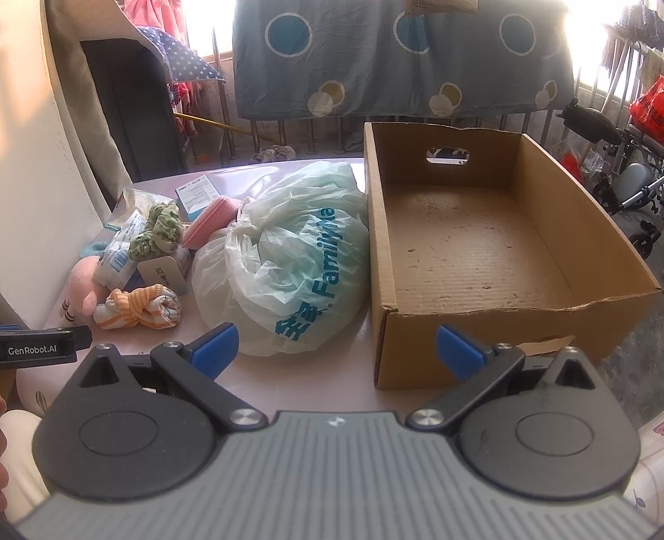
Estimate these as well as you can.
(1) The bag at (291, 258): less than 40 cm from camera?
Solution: Yes.
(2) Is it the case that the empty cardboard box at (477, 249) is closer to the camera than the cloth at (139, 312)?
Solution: No.
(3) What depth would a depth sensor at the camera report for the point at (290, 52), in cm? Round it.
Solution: 107
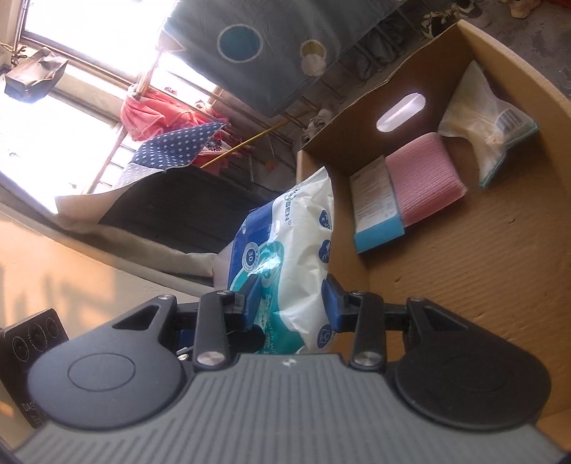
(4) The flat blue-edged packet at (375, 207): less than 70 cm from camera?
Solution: Yes.
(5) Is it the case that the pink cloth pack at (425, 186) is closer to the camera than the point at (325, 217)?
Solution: No.
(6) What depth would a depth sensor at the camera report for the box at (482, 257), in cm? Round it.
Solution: 22
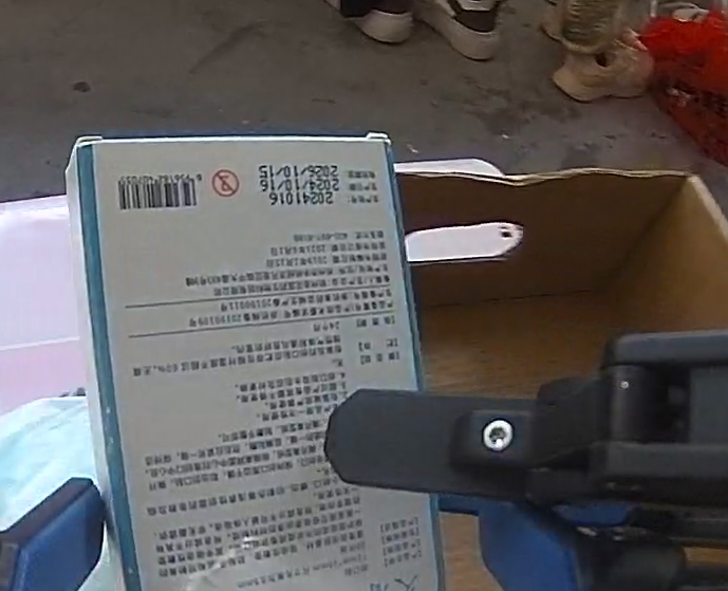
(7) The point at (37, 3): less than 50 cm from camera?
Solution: No.
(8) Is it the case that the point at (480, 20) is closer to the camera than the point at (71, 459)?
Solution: No.
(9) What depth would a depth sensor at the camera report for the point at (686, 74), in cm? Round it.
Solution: 129
